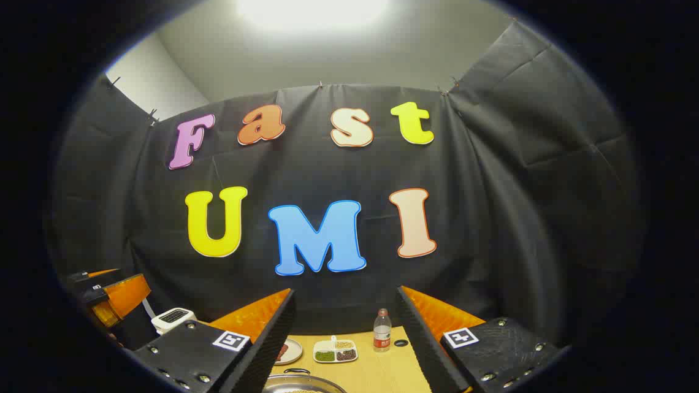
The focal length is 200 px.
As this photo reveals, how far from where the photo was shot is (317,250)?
679 millimetres

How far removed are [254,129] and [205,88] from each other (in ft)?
7.64

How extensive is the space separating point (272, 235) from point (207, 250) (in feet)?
1.03

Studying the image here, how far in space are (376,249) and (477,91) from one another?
38.31 inches

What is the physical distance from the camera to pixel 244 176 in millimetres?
712

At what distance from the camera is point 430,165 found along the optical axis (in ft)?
2.55

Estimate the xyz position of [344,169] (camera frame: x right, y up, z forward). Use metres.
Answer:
(-0.017, 0.119, 0.754)

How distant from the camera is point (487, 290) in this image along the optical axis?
59.8 cm

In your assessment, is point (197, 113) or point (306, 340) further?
point (197, 113)

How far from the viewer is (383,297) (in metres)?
0.67

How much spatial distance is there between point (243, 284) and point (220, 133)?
2.544 ft

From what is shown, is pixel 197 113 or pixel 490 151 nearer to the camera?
pixel 490 151

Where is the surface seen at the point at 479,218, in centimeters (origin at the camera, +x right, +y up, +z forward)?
(53.1, -9.2, 67.4)

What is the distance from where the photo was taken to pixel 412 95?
882 millimetres

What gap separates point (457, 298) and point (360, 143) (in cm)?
87.8

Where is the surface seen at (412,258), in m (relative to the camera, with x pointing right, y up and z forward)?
(0.248, -0.270, 0.703)

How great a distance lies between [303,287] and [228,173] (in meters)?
0.61

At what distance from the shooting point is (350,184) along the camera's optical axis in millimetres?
744

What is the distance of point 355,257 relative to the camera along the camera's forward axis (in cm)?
68.6

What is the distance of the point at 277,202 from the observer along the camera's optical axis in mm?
705
